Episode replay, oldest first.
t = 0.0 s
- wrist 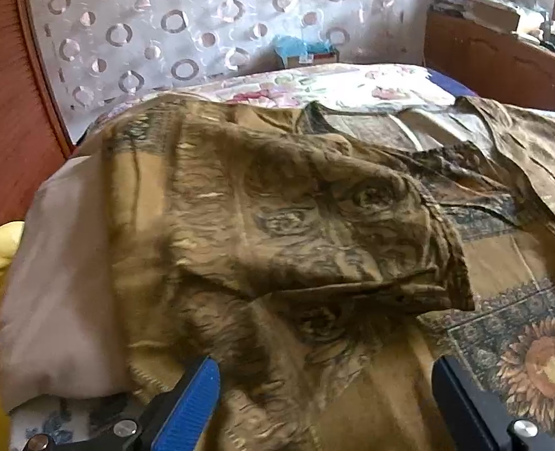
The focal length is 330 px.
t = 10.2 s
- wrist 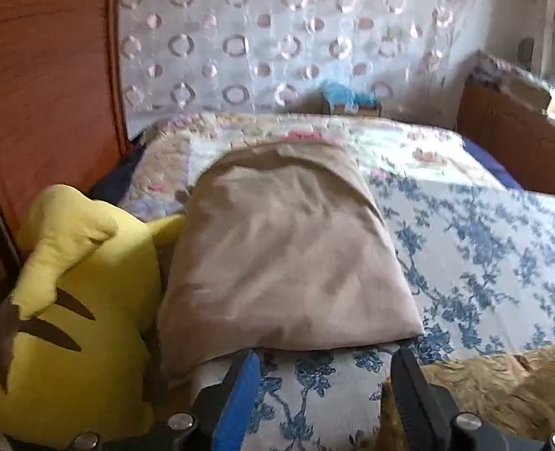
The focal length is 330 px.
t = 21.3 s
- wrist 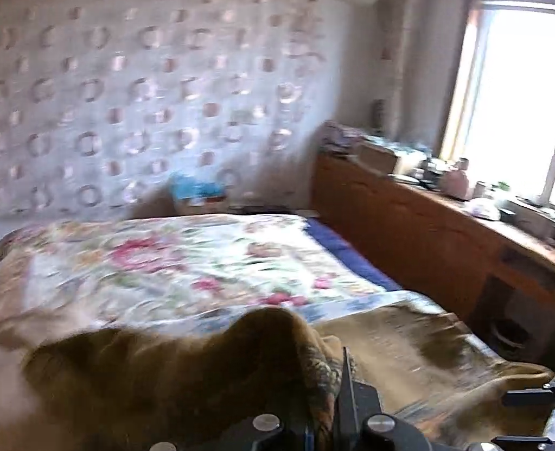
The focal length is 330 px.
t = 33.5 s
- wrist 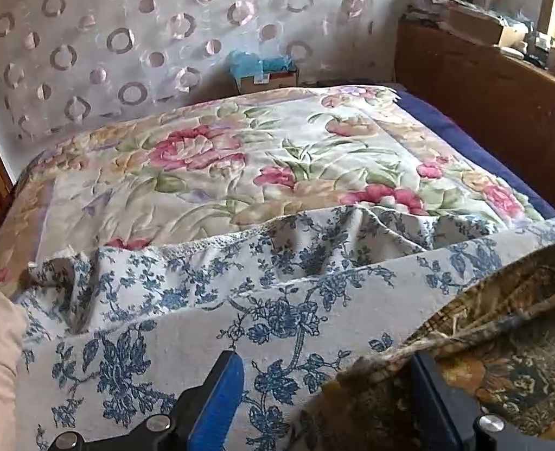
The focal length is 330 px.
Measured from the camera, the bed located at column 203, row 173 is 792 millimetres away.
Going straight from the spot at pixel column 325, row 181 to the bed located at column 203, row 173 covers 290 millimetres.
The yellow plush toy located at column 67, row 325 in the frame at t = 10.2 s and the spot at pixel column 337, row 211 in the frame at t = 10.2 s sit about 312 millimetres from each other.
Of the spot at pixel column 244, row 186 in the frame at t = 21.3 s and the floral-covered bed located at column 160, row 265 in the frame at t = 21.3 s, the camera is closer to the floral-covered bed located at column 160, row 265 in the frame at t = 21.3 s.
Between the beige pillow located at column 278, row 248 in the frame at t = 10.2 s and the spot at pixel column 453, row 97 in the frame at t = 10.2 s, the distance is 2340 millimetres.
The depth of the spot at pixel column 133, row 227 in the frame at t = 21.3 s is 1323 millimetres.
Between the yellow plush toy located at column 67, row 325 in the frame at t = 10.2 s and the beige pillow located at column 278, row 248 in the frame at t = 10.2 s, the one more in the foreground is the beige pillow.
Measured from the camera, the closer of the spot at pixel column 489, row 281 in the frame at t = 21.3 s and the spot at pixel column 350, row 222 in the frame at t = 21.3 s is the spot at pixel column 489, row 281 in the frame at t = 21.3 s.
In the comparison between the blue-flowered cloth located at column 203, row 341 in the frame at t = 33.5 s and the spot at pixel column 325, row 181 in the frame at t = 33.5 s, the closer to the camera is the blue-flowered cloth located at column 203, row 341 in the frame at t = 33.5 s.
